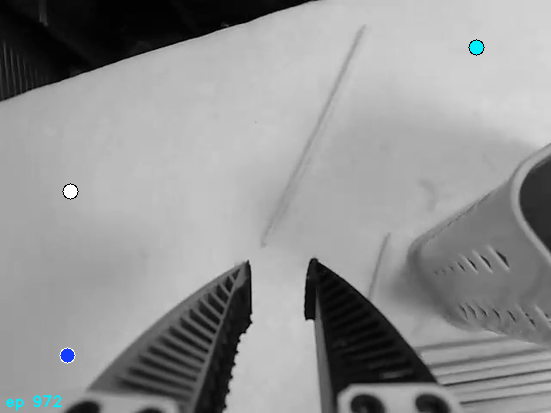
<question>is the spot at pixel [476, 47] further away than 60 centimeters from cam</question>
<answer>No.</answer>
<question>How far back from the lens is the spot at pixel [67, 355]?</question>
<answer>28.6 centimeters, roughly.</answer>
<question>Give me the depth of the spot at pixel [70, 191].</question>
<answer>Estimated at 31.5 centimeters.</answer>
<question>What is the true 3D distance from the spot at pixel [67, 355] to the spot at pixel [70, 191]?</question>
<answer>That's roughly 12.6 centimeters.</answer>
